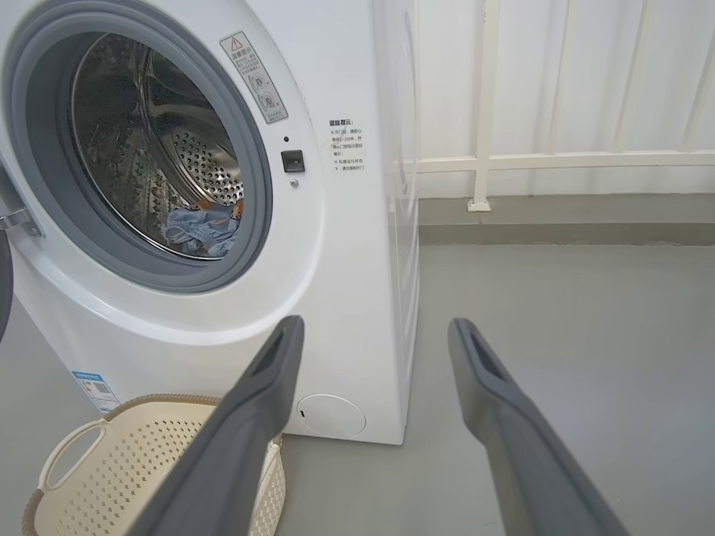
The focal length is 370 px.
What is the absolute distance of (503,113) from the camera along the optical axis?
39.94 inches

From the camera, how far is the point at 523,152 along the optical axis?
1.055 m

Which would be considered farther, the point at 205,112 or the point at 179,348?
the point at 205,112

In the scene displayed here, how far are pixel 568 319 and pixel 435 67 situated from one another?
0.714 meters

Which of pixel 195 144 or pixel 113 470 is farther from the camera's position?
pixel 195 144

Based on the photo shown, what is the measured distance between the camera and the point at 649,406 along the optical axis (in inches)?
22.62

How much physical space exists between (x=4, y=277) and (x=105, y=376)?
0.741ft

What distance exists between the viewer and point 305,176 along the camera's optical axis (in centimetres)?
37.2

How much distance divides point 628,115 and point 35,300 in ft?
4.397

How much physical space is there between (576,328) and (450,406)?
0.355 metres

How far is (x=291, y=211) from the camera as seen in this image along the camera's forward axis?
0.396m

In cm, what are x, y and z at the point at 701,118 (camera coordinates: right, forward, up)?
(92.2, 91.8, 40.0)

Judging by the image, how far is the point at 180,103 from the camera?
653 mm

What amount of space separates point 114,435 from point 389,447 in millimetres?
401

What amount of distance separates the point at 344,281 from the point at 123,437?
0.418 meters

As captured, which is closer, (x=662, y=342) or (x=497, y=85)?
(x=662, y=342)

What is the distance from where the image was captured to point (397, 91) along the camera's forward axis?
406 mm

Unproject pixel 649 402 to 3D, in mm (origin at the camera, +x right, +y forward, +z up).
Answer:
(483, 582, -223)

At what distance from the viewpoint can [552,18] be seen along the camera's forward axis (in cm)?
88.4

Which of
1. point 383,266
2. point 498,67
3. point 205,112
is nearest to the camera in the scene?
point 383,266

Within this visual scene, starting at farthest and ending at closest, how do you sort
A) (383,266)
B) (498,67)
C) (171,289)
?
1. (498,67)
2. (171,289)
3. (383,266)

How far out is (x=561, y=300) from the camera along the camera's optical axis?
0.858m

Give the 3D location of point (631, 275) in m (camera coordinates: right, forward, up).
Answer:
(0.710, 0.920, -0.020)
